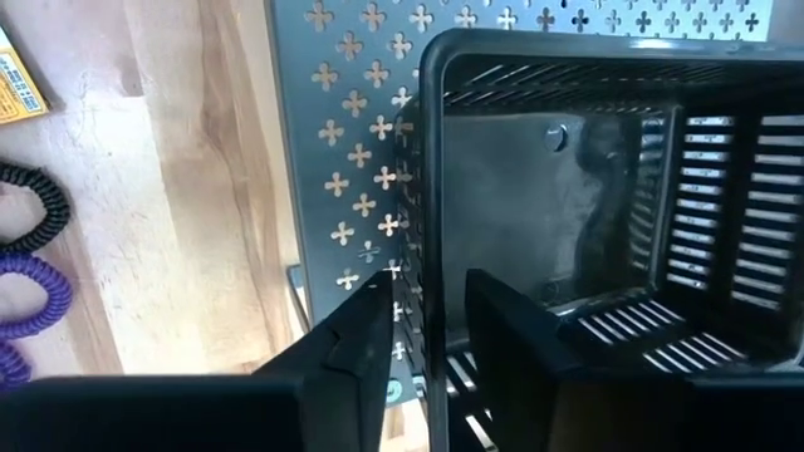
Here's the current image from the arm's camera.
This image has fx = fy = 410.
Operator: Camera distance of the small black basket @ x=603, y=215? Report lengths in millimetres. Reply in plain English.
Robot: From where the picture was taken, the small black basket @ x=603, y=215 is about 178 mm away.
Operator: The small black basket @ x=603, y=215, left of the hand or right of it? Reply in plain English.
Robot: Relative to the gripper, the small black basket @ x=603, y=215 is on the right.
